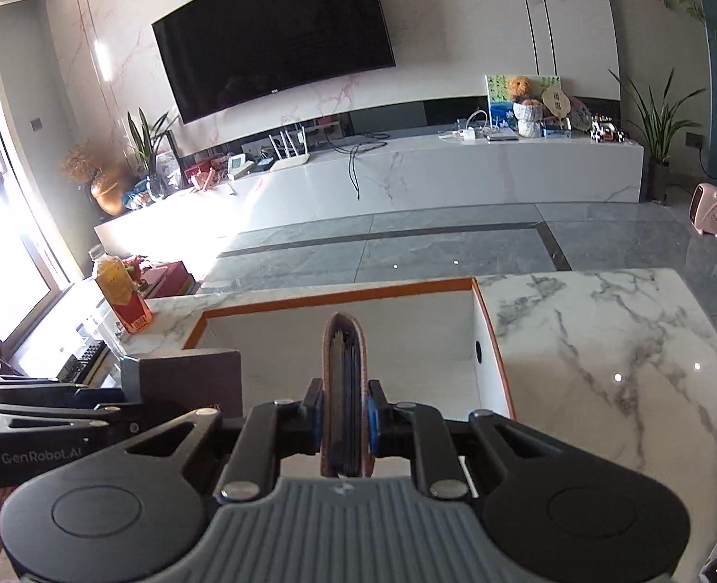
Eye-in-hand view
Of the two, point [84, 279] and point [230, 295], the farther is point [84, 279].
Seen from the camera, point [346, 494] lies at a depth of 5 cm.
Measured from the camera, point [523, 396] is 34 cm away.
